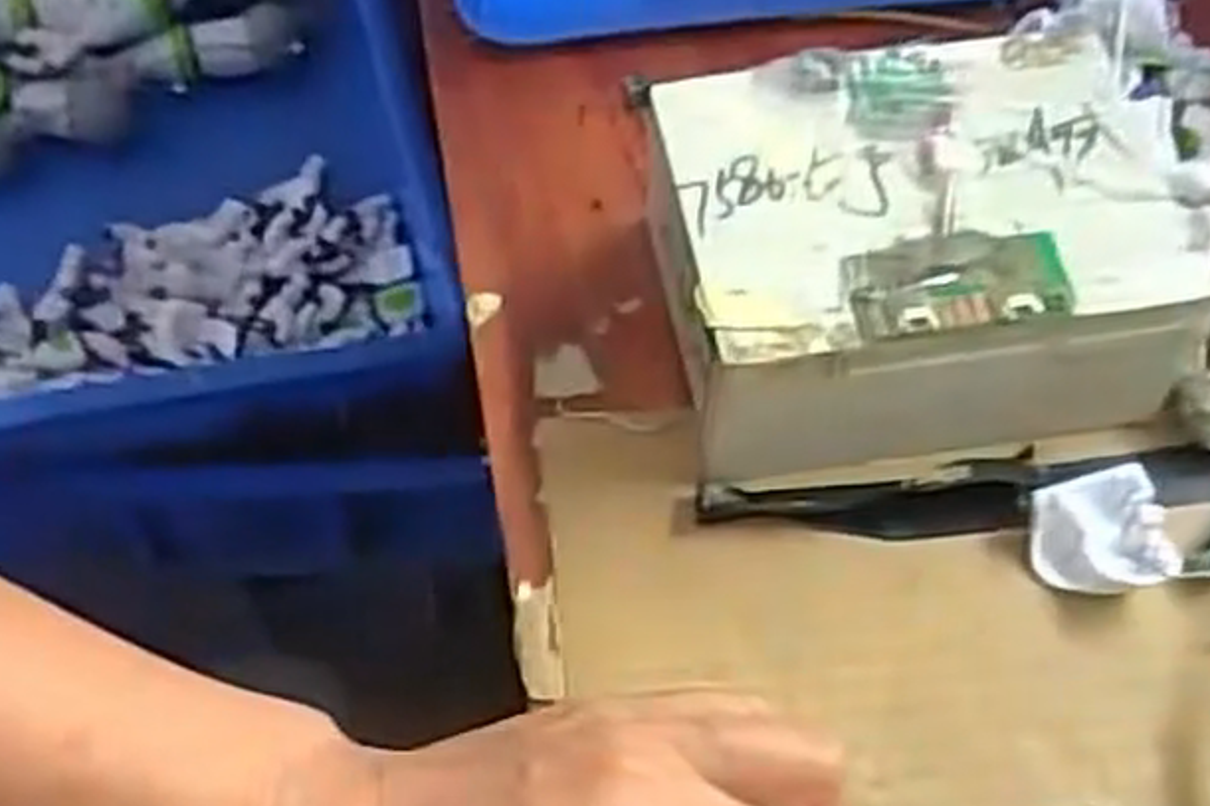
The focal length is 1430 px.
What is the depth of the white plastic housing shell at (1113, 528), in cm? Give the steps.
Opposite edges: (1026, 554), (1182, 554)
True size ≈ 3.9 cm
Apparent size = 1182 − 1026 = 156 px
Depth = focal length × true size / apparent size = 1430 × 3.9 / 156 = 35.8 cm
